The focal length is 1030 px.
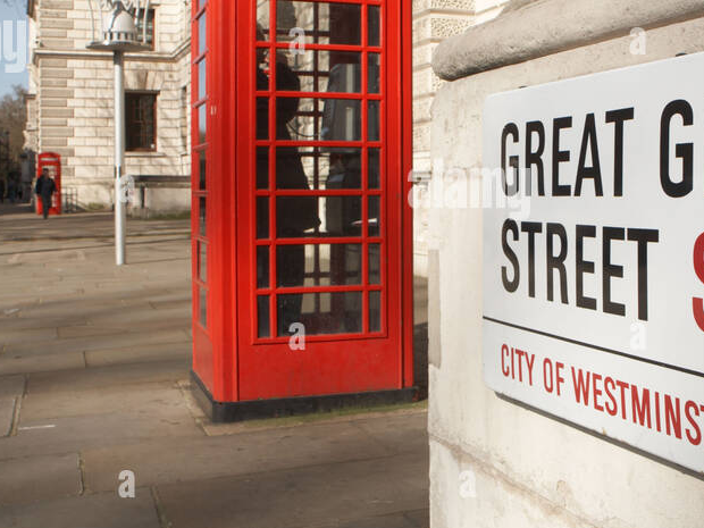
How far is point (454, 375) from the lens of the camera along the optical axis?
2.54 m

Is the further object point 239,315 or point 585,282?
point 239,315

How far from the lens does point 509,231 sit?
2.20 meters

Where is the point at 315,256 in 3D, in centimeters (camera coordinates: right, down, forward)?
(-21, -5, 623)

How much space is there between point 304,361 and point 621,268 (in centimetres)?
449

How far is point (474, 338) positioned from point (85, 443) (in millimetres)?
3753

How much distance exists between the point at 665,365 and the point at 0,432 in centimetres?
500

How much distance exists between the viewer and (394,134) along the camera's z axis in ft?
20.4

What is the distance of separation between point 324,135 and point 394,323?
4.03 feet

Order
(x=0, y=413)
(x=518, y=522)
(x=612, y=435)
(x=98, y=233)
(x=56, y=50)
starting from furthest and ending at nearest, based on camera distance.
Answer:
1. (x=56, y=50)
2. (x=98, y=233)
3. (x=0, y=413)
4. (x=518, y=522)
5. (x=612, y=435)

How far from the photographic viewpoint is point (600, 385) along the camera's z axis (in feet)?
6.22

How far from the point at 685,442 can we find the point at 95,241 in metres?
22.0

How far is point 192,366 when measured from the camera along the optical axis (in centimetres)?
761

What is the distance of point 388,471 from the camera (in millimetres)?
4970

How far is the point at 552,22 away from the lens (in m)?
2.04

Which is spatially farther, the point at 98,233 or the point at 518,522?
the point at 98,233

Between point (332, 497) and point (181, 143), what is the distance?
3500 centimetres

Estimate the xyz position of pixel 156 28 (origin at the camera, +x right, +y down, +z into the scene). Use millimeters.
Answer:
(-7366, -8942, 39991)

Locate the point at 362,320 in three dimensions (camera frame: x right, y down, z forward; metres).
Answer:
(0.07, 0.35, 6.36)

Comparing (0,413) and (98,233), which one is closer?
(0,413)

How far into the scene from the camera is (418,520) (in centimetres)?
426

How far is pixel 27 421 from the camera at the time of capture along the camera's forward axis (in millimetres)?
6213

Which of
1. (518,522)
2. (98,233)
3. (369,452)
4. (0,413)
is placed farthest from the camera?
(98,233)
